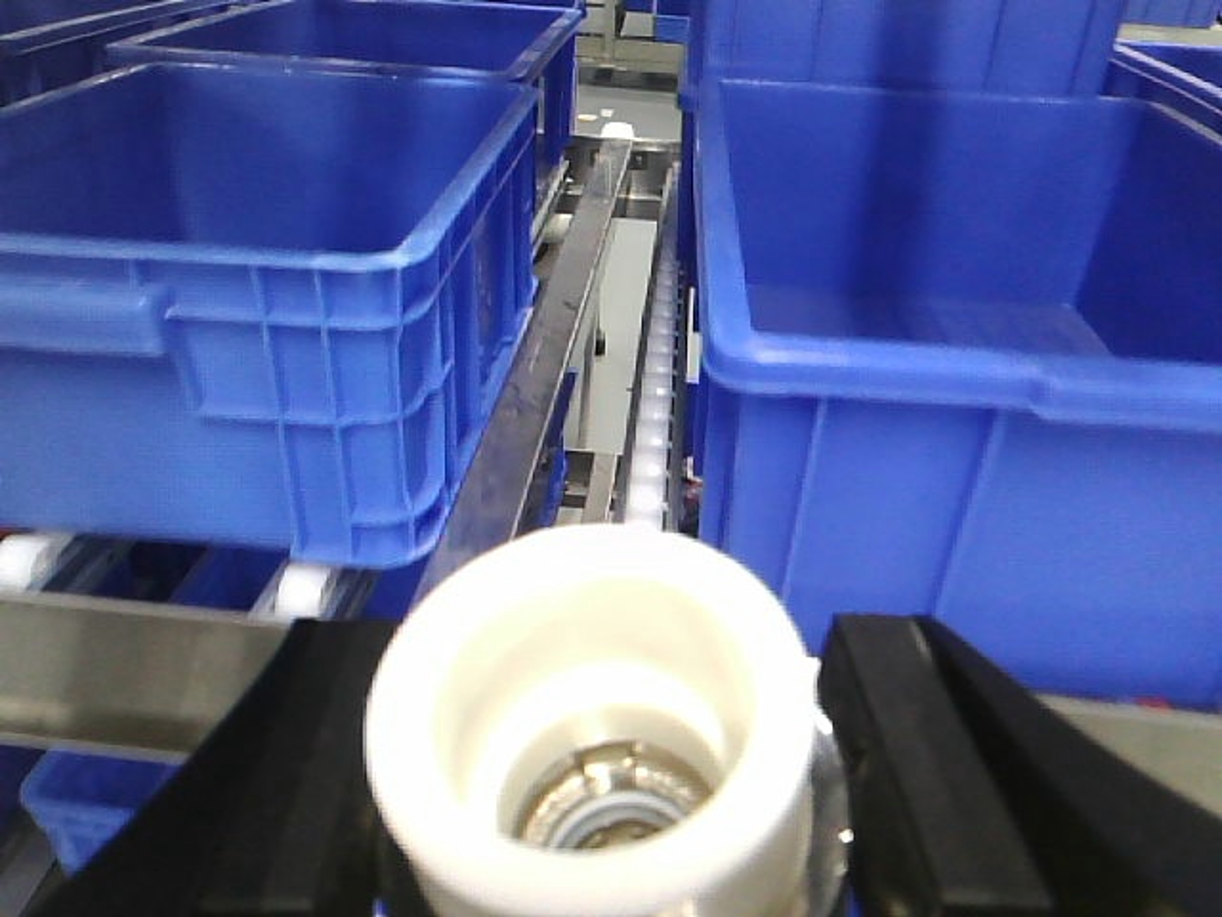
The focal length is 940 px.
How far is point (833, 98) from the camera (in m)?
0.730
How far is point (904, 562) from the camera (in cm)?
40.7
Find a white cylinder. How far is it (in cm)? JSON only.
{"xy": [604, 639], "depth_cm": 11.0}
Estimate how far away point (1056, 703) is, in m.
0.433
